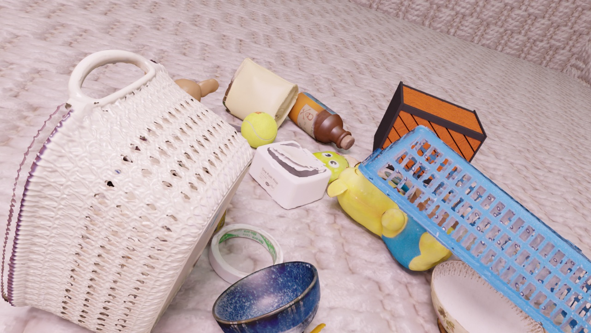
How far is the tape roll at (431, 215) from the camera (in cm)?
77.0
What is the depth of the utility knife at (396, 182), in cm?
74.1
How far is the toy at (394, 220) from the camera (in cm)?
64.7
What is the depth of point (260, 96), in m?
0.792
